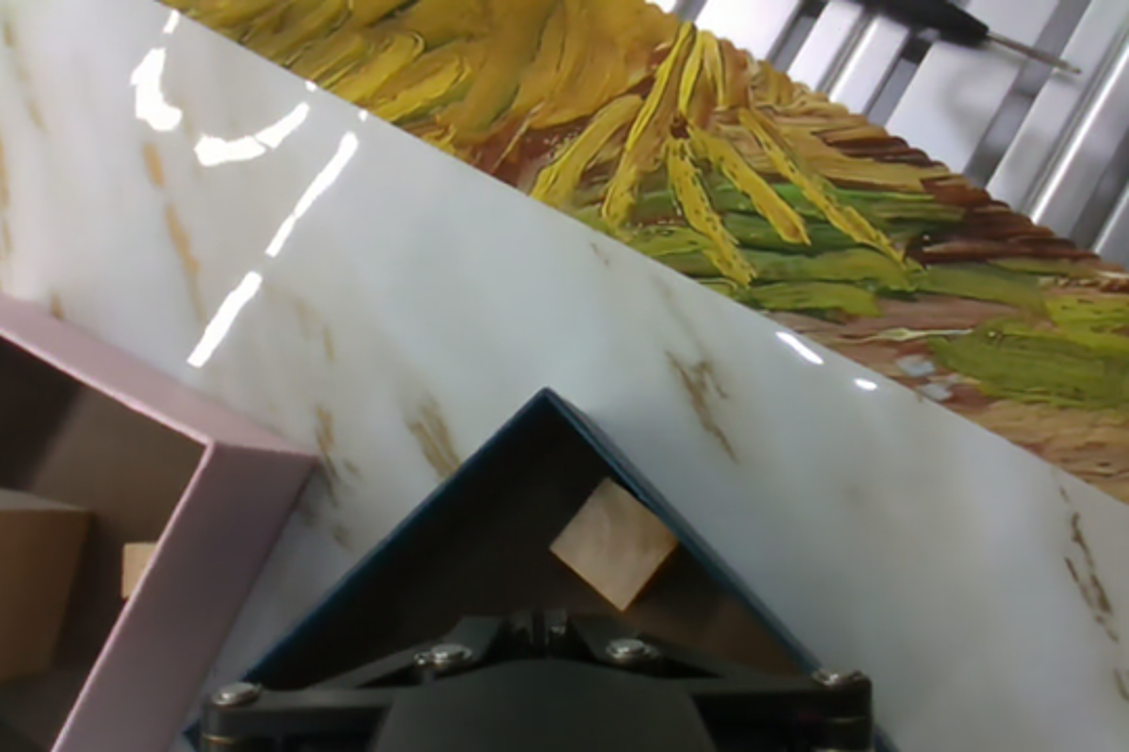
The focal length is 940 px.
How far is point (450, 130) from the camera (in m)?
0.362
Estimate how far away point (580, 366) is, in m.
0.340
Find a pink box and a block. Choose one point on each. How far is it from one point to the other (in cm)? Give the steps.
Pink box: at (30, 410), depth ≈ 37.2 cm
Block: at (615, 544), depth ≈ 29.6 cm
Gap in the image plane ≈ 22.8 cm
Depth gap = 37.2 - 29.6 = 7.6 cm
Distance = sqrt(gap in the image plane^2 + depth gap^2) = sqrt(22.8^2 + 7.6^2) = 24.0 cm
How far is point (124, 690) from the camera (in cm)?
29.5
